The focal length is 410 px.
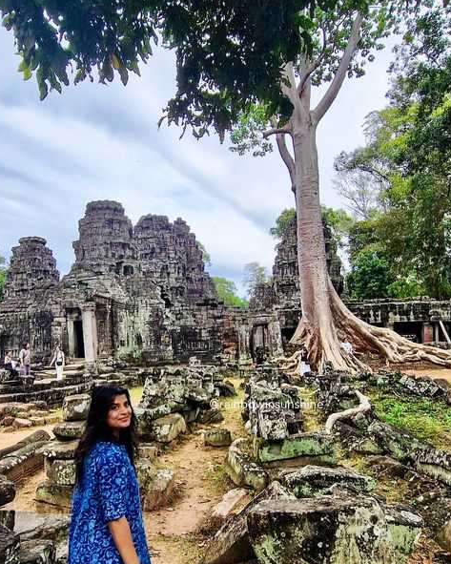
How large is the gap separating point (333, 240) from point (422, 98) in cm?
904

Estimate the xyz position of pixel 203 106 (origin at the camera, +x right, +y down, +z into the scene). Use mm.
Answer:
(-294, -2034, 4859)

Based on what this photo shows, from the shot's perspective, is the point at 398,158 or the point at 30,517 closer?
the point at 30,517

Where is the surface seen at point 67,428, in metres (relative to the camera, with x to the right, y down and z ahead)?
(-1.79, 1.66, 4.28)

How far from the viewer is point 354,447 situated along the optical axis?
189 inches

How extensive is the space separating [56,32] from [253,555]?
4752 mm

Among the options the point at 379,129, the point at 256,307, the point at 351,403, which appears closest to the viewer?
the point at 351,403

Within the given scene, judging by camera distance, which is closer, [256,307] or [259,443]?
[259,443]

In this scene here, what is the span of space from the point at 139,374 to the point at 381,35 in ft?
50.2

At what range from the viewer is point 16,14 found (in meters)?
3.65

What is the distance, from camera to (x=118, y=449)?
173 cm

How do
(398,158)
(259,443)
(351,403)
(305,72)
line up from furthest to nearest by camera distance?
(398,158) > (305,72) > (351,403) > (259,443)

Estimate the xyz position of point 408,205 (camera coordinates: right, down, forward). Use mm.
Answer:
(10876, -4516, 26726)

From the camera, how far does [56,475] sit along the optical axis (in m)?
3.89

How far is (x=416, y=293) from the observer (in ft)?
100

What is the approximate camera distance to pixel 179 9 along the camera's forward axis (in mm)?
4154

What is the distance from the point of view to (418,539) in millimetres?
2711

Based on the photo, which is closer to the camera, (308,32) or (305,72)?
(308,32)

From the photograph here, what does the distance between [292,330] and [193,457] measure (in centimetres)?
1676

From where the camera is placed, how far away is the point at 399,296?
30.1m

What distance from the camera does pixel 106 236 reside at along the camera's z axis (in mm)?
28180

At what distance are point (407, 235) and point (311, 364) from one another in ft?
54.3

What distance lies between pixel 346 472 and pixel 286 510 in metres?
1.08
